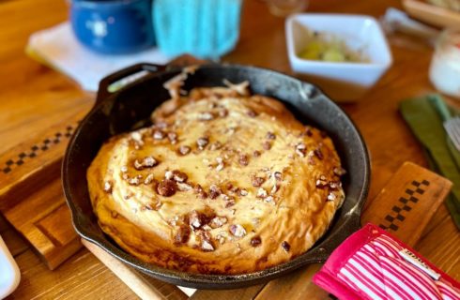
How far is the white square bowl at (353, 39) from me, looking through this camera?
around 75.1cm
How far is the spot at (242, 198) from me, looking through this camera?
around 54.4cm
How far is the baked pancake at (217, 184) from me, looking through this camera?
around 55.5cm
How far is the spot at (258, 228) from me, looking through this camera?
around 52.5cm
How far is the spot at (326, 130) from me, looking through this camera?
around 62.5cm
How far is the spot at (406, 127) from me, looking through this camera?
around 69.4cm
